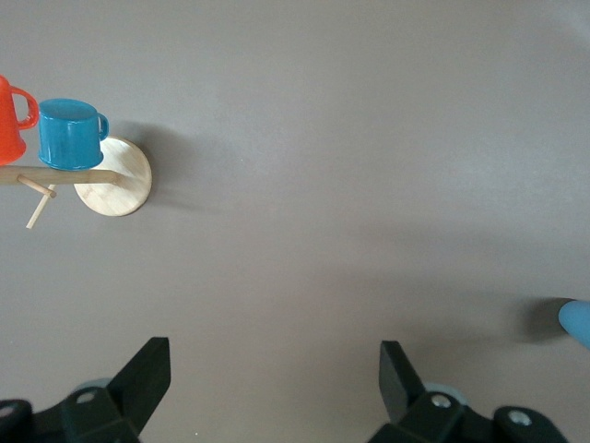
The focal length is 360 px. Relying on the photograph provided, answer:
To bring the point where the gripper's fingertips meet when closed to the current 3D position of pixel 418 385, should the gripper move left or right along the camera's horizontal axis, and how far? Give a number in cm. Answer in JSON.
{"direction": "right", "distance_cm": 5.0}

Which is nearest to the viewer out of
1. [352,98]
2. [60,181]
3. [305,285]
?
[60,181]

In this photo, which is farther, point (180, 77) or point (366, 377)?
point (366, 377)

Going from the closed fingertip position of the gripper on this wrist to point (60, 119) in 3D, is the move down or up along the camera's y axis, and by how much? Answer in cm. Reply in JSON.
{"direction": "up", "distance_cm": 18.9}

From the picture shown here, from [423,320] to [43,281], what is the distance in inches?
26.27

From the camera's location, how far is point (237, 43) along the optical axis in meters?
0.56

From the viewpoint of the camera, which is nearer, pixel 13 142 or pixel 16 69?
pixel 13 142

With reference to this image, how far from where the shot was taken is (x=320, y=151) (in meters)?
0.58

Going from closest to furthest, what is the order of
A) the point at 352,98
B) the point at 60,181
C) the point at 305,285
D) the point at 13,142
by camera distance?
the point at 13,142 → the point at 60,181 → the point at 352,98 → the point at 305,285

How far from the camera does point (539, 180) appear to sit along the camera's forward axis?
57.2cm

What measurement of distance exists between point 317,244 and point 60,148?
1.267ft

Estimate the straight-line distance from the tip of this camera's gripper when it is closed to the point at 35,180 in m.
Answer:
0.39

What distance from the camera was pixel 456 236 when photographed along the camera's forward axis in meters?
0.59

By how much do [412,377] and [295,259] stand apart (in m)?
0.48

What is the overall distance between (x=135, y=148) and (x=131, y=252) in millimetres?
177

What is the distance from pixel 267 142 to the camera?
0.58 meters

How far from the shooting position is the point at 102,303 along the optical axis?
62.6 cm

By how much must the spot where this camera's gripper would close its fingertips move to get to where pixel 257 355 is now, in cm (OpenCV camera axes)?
(-6.0, 16.7, 46.3)

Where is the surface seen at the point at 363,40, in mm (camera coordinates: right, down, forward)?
(103, -289, 555)

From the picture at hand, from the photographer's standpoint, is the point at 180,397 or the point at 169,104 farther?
the point at 180,397

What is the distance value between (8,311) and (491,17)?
3.109 feet

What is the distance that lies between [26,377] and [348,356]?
589mm

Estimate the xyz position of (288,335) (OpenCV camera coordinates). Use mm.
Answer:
(-17, 191, 621)

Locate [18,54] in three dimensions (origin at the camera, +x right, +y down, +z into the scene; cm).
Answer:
(-45.4, -27.7, 57.8)

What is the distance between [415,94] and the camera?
22.13 inches

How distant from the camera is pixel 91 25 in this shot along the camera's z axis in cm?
56.7

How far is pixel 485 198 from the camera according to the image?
1.900 ft
